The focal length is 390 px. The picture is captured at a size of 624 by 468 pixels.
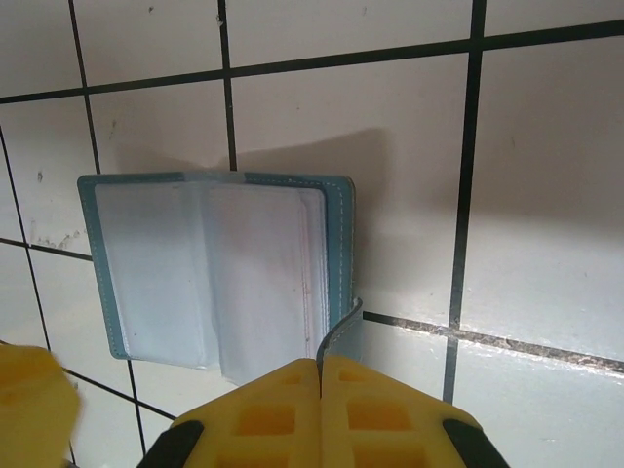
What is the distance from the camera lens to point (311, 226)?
0.148 m

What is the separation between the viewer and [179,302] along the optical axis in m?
0.195

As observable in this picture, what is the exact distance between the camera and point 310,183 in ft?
0.479

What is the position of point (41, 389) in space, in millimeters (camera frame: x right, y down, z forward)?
(-71, 40, 100)

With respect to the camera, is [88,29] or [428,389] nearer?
[428,389]

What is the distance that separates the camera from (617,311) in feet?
0.390

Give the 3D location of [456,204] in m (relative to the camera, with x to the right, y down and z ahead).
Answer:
(0.051, -0.012, 0.134)

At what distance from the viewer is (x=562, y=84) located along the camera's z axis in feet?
0.367

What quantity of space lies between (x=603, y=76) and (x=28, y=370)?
0.182m

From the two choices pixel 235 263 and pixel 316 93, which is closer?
pixel 316 93

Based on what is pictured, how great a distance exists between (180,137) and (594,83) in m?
0.163

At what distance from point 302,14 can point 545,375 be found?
0.517 ft

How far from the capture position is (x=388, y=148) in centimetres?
14.0

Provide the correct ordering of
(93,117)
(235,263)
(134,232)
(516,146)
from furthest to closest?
(93,117)
(134,232)
(235,263)
(516,146)

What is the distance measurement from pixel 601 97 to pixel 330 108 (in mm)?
85

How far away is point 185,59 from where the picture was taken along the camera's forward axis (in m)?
0.174

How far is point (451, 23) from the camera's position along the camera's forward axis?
0.121 m
